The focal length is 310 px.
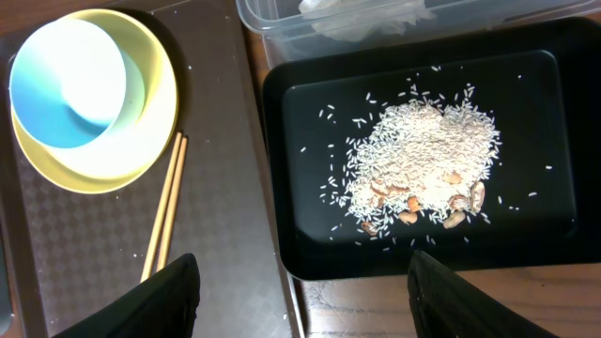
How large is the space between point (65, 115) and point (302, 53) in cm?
25.6

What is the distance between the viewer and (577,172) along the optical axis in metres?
0.260

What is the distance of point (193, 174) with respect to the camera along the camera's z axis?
309mm

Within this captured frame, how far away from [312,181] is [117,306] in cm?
23.7

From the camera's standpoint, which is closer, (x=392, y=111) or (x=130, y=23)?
(x=392, y=111)

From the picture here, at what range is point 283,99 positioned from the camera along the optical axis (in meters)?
0.296

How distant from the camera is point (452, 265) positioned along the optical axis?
252mm

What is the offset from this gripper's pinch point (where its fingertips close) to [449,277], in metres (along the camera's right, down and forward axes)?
(0.037, -0.008, -0.021)

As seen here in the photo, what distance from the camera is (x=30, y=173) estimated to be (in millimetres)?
335

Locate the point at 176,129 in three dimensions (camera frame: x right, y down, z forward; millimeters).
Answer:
(-125, -40, 312)

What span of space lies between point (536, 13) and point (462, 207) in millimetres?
182

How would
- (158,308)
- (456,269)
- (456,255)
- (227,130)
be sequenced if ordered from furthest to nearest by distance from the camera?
(227,130) > (456,255) > (456,269) > (158,308)

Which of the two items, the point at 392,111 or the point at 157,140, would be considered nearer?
the point at 392,111

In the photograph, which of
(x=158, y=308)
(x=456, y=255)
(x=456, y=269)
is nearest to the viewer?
(x=158, y=308)

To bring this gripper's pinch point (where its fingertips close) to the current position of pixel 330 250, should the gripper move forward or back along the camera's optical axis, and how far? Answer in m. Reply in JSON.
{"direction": "forward", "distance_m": 0.197}

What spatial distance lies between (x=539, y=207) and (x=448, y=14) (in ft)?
0.606

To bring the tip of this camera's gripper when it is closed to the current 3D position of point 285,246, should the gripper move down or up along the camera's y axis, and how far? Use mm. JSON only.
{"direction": "down", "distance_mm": 36}

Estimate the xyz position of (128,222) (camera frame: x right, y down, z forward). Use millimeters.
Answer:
(-179, 58, 320)

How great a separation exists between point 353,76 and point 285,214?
145mm

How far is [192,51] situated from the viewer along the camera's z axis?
0.310 meters

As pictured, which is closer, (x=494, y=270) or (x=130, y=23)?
(x=494, y=270)

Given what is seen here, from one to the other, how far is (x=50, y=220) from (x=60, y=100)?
13.1 cm

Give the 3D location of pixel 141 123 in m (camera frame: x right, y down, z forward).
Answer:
(-0.162, -0.046, 0.315)

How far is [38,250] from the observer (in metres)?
0.334

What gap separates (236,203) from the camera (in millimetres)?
304

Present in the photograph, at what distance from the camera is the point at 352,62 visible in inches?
10.56

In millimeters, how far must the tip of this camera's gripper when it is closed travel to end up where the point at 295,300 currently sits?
222
